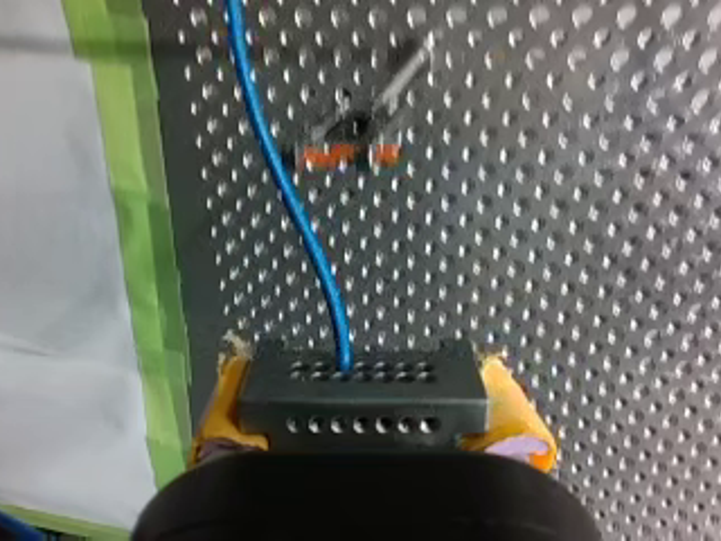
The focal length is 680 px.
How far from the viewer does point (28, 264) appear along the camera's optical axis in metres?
0.504

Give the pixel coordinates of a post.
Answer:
(406,75)

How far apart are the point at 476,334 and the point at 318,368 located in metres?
0.311

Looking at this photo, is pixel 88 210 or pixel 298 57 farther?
pixel 88 210

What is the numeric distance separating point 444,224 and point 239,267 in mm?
140

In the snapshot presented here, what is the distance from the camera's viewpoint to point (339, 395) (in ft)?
0.386

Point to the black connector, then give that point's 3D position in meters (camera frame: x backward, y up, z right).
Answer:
(361, 384), at (-0.122, -0.021, 0.000)

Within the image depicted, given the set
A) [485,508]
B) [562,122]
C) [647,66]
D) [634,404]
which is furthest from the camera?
[634,404]

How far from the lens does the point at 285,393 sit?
11.9cm

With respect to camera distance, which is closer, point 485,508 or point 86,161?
point 485,508

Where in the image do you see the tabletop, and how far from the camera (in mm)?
[604,226], 376 mm

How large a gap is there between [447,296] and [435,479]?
338 mm

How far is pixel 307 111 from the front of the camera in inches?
15.16

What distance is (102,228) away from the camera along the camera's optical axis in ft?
1.517

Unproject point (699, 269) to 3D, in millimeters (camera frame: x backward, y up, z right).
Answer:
(-374, 0, 185)

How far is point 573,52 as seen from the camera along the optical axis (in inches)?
13.38

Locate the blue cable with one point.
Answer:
(303,215)

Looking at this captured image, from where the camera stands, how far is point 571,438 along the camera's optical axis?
1.472 feet

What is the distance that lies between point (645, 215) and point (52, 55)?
354 mm

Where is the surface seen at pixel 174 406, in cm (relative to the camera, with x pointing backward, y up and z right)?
(-52.4, -10.6, -14.5)

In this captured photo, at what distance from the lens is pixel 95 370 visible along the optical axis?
0.532 metres
